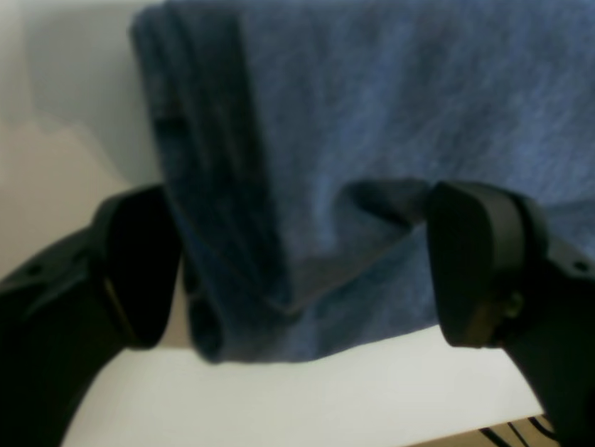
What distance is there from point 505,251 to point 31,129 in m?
0.121

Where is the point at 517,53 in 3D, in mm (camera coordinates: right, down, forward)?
(67, -52, 115)

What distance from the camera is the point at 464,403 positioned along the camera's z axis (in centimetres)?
17.1

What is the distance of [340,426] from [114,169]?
130 millimetres

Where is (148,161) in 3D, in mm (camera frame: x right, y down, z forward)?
(-43, -18, 115)

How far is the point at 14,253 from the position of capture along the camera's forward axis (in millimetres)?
114

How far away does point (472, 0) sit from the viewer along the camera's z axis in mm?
115

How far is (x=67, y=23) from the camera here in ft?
0.345

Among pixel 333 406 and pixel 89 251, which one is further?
pixel 333 406

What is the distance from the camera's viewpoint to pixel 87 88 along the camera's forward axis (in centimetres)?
10.9

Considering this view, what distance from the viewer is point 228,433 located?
0.479ft

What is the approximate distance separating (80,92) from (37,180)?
2.7cm

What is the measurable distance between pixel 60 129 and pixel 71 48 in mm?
22

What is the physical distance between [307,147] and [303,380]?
9.5 centimetres

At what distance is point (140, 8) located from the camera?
10.9 cm

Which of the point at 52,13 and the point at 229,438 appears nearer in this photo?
the point at 52,13

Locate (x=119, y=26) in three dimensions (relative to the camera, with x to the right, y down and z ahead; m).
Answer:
(-0.048, -0.054, 0.108)

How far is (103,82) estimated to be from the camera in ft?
0.359

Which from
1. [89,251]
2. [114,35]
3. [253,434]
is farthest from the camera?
[253,434]

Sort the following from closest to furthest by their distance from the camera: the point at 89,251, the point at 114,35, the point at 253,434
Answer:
the point at 89,251, the point at 114,35, the point at 253,434

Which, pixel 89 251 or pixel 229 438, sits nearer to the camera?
pixel 89 251

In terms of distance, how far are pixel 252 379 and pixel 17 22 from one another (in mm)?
130

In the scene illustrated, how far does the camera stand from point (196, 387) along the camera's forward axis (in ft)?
0.458
